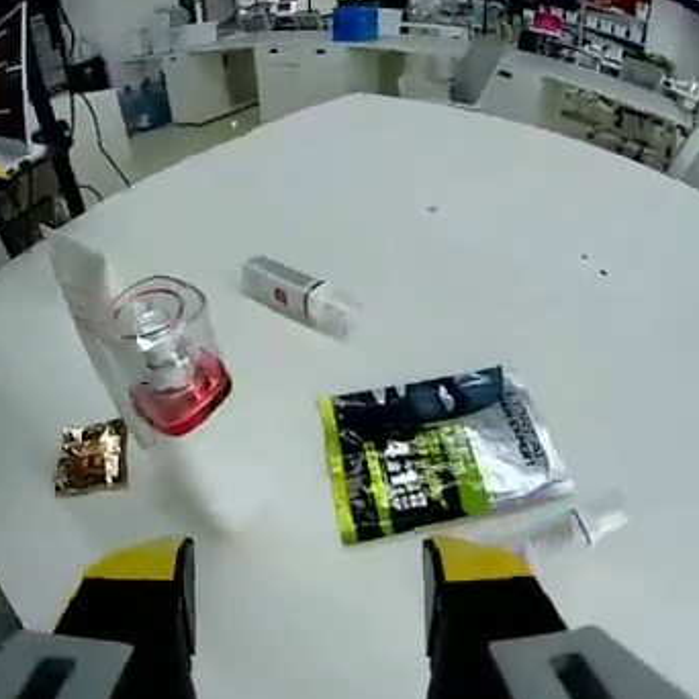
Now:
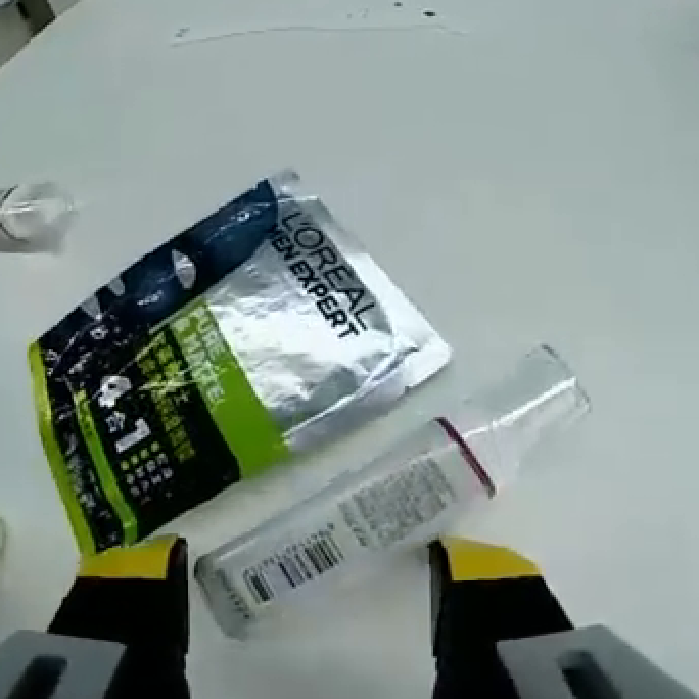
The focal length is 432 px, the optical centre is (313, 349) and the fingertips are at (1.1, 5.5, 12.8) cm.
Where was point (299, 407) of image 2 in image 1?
[501, 492]
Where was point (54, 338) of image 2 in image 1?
[347, 401]
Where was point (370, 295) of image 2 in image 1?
[543, 449]
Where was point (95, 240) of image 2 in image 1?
[370, 346]
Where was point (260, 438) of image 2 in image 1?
[480, 501]
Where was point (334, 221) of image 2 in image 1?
[530, 403]
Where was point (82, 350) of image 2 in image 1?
[370, 417]
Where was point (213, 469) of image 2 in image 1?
[450, 509]
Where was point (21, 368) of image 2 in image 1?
[309, 408]
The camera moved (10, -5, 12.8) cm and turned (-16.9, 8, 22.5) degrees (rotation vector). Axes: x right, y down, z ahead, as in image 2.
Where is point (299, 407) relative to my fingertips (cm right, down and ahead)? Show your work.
Same point in image 1: (501, 492)
Lens distortion: too large to triangulate
Estimated depth ≈ 14.2 cm
Right of the camera = (x − centre x) × depth / focal length = (299 − 313) × 14.2 / 432 = -0.5 cm
Down from the camera = (y − centre y) × depth / focal length = (407 − 349) × 14.2 / 432 = 1.9 cm
Offset = (right, down, depth) − fingertips = (-0.5, 1.9, 14.2) − (1.1, 5.5, 12.8) = (-1.6, -3.6, 1.4) cm
Between the fingers? no
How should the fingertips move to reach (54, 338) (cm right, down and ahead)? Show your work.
Same point in image 1: (347, 401)
Lens distortion: too large to triangulate
Estimated depth ≈ 18.1 cm
Right of the camera ≈ -12.5 cm
Down from the camera ≈ -0.6 cm
Offset = (right, down, depth) − fingertips = (-12.5, -0.6, 18.1) − (1.1, 5.5, 12.8) = (-13.6, -6.1, 5.3) cm
Between the fingers? no
